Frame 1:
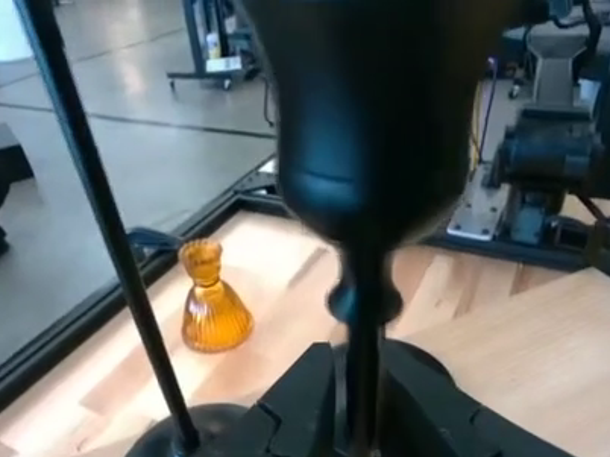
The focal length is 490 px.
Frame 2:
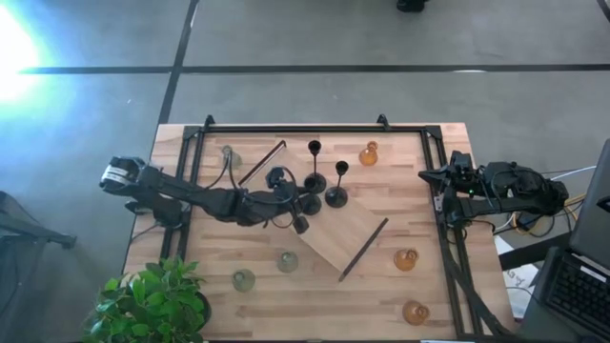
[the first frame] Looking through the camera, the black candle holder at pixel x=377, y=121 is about 0.066 m away.
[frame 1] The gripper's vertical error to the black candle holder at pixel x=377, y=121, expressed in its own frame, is 0.052 m up.
